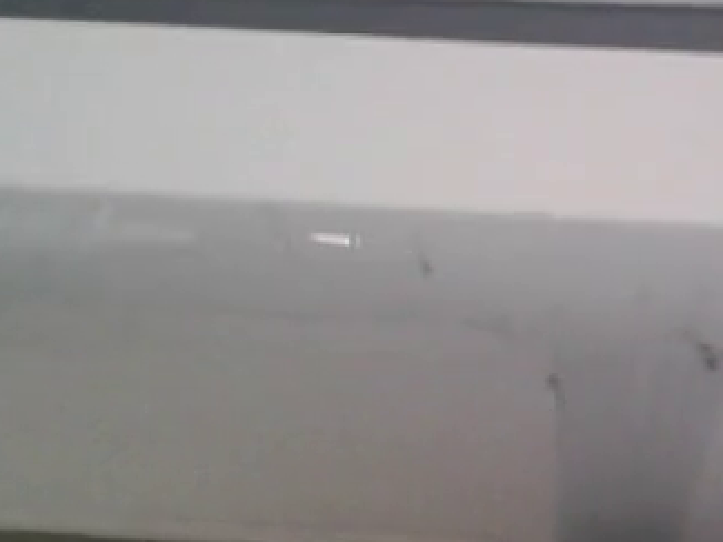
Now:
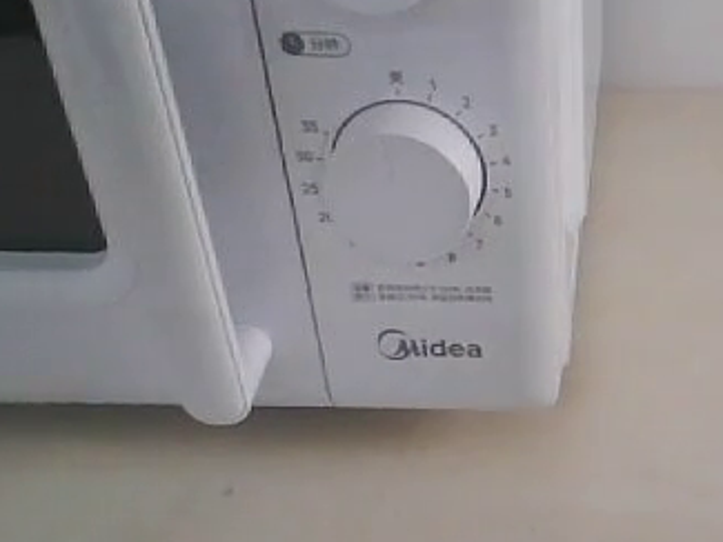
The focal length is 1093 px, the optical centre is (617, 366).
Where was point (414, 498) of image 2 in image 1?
out of view
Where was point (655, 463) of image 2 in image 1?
out of view
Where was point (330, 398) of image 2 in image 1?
out of view
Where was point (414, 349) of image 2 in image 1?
out of view
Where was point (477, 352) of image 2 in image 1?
out of view
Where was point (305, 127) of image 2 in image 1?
out of view
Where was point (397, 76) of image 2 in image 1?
out of view
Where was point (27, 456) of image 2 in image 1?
out of view
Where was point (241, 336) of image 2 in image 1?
out of view
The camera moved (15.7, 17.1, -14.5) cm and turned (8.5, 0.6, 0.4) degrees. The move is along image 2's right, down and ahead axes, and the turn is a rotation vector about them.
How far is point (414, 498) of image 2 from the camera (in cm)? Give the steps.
In image 1: out of view, so can't triangulate
Depth ≈ 37.8 cm
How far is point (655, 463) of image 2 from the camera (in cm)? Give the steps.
In image 1: out of view, so can't triangulate
Depth ≈ 39.3 cm
